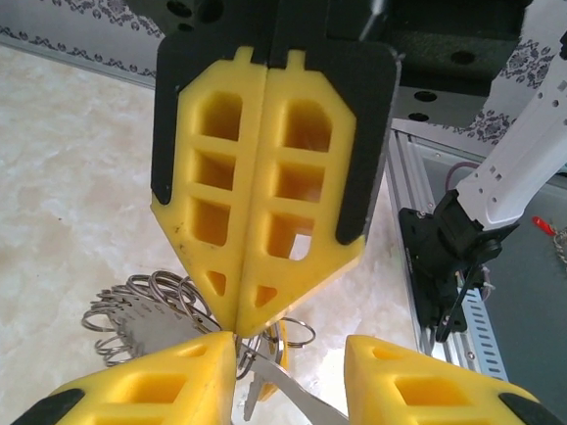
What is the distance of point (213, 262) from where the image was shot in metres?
0.091

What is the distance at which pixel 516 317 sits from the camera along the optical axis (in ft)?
1.844

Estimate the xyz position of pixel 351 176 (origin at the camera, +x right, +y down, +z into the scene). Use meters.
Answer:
(0.014, -0.007, 0.078)

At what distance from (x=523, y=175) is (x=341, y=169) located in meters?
0.393

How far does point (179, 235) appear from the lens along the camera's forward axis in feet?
0.302

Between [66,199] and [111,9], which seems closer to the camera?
[66,199]

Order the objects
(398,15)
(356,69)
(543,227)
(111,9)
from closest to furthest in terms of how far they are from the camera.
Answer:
(356,69) → (398,15) → (111,9) → (543,227)

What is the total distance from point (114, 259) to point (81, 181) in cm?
11.8

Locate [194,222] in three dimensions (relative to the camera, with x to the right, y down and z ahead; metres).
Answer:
(-0.021, 0.002, 0.093)

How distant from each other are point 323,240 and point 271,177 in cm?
1.7

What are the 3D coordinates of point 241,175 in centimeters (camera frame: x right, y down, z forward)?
(-0.9, -0.8, 8.5)

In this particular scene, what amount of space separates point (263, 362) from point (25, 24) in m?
0.759

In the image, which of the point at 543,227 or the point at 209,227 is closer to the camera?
the point at 209,227

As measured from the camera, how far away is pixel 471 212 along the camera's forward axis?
44.8cm

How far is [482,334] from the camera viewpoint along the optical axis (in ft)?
1.711

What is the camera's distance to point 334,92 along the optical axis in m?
0.076

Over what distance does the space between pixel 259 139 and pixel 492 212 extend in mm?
418

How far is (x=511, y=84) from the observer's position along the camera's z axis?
68.4 cm

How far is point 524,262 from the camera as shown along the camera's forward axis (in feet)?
2.117

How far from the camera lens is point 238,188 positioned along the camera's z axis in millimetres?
86

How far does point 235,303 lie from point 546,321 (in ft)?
2.142

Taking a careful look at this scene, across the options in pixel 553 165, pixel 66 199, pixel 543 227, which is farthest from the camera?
pixel 543 227

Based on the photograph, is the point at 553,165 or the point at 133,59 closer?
the point at 553,165
